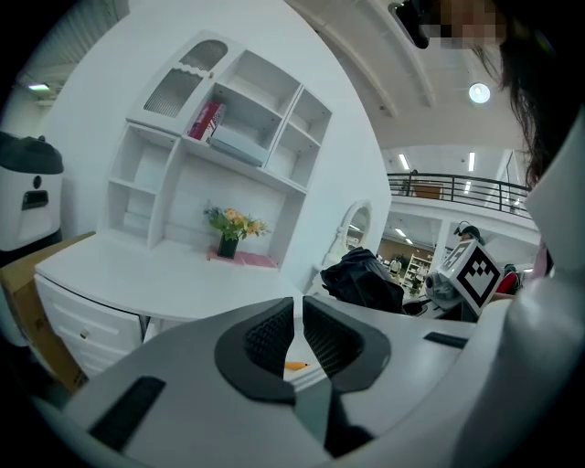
Compute the depth of the spot at (271, 267) in camera coordinates. Tell me briefly.
Estimated at 0.82 m.
Please determine how far apart the spot at (377, 157) and the spot at (247, 132) are. Tell me briefly.
Roughly 1.76 m in a straight line.
Can you tell how far the spot at (240, 239) is from the camera? Tell me briefly.
Its depth is about 0.87 m.
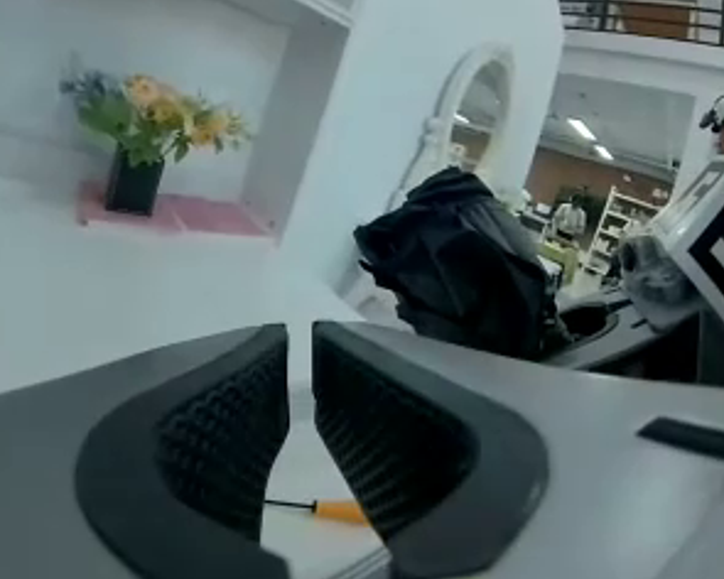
Compute the depth of the spot at (256, 477) in camera coordinates. Tell me briefly.
Estimated at 0.11 m.
Please determine how far apart the spot at (256, 477) and the spot at (514, 266) are. Tell me briefly.
Roughly 0.16 m in a straight line.
Can you tell how far the spot at (506, 413) is from the camera? Tell me briefly.
Its depth is about 0.08 m.
